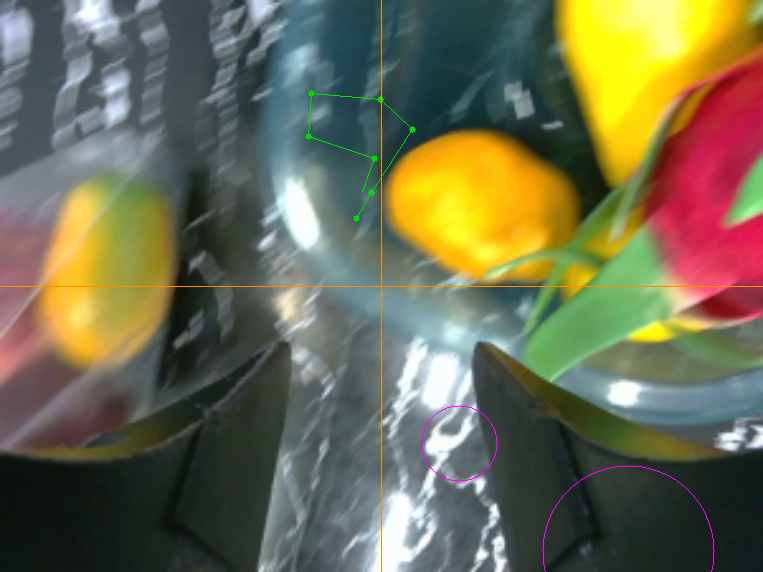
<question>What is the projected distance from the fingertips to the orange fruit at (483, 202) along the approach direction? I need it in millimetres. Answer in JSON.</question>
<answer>{"result_mm": 76}</answer>
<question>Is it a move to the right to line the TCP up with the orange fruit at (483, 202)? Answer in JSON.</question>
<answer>{"result": true}</answer>
